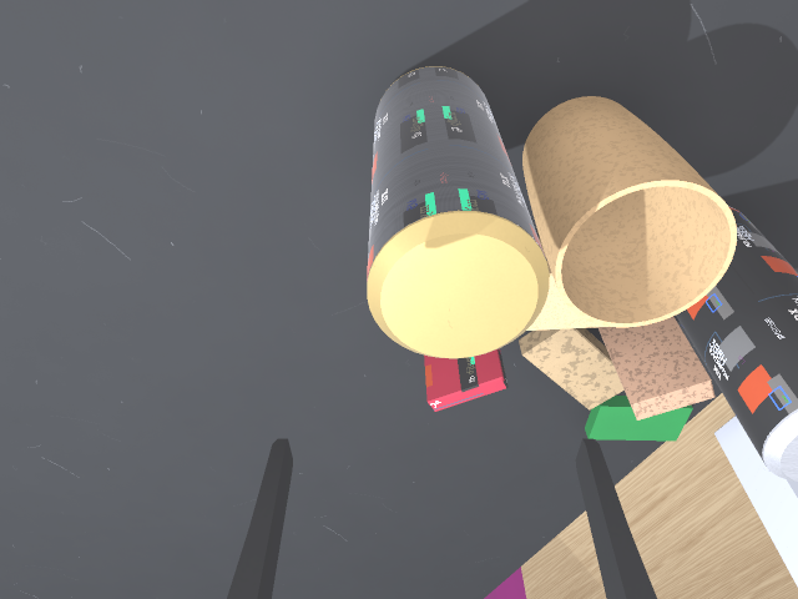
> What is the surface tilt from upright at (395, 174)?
About 0 degrees
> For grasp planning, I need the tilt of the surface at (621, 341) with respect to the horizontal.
About 90 degrees
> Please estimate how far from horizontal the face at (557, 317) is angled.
About 0 degrees
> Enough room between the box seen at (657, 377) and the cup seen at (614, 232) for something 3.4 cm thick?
Yes
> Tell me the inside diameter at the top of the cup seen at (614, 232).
About 5.9 cm
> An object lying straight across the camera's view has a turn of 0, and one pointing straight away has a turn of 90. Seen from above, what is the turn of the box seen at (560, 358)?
About 45 degrees
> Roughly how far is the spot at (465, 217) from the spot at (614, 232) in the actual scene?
About 14.5 cm
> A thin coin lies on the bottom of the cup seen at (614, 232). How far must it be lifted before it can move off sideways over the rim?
About 8.5 cm
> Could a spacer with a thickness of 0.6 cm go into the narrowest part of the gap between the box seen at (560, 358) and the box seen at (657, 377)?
No
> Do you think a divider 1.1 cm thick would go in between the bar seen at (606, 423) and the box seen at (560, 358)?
No
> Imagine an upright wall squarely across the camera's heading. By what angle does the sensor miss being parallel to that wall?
About 52 degrees
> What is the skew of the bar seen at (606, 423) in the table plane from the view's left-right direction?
About 3 degrees
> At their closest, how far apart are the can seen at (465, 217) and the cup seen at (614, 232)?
About 1.5 cm
